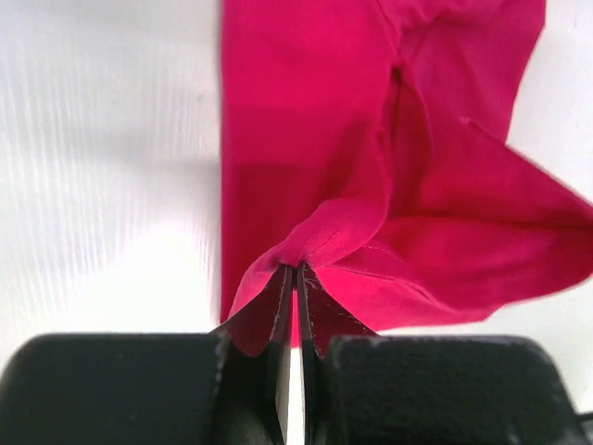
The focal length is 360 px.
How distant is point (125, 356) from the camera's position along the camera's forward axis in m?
0.033

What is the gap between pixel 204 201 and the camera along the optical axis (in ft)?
0.748

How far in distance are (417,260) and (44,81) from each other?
244 mm

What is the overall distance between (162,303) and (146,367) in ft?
0.746

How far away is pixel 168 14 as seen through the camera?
186 millimetres

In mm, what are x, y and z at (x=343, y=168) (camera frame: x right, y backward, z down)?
(32, -236, -44)

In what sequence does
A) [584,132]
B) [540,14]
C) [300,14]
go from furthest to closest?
[584,132], [540,14], [300,14]

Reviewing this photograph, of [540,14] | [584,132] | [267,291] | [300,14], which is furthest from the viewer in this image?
[584,132]

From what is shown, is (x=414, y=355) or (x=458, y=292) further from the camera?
(x=458, y=292)

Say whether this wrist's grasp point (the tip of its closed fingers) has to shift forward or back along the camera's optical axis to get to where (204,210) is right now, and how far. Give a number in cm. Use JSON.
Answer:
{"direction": "forward", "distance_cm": 8.1}

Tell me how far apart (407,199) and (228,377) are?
23.3 cm

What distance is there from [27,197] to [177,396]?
222 mm

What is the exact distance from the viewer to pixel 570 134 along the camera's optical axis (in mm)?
289

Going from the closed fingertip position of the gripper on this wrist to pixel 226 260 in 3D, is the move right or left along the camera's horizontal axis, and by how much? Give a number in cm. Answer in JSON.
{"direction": "left", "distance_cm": 4.3}

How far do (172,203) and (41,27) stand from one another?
107 millimetres

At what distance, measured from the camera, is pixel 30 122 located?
0.187 metres

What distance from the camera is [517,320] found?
34.2 centimetres

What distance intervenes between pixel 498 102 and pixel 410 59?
0.080 metres

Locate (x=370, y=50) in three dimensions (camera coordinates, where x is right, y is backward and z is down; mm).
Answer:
(46, -216, -112)

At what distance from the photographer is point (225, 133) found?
216 millimetres

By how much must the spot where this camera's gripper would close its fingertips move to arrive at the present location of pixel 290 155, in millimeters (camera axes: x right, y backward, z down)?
(-1, -80, -68)

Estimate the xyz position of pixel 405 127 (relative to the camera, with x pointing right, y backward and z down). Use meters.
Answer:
(0.074, -0.240, -0.072)

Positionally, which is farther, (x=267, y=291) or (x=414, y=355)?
(x=267, y=291)

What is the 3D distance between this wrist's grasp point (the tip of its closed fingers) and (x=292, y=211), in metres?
0.093

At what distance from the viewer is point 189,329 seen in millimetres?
255

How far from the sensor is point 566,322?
364mm

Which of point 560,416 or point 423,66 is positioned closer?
point 560,416
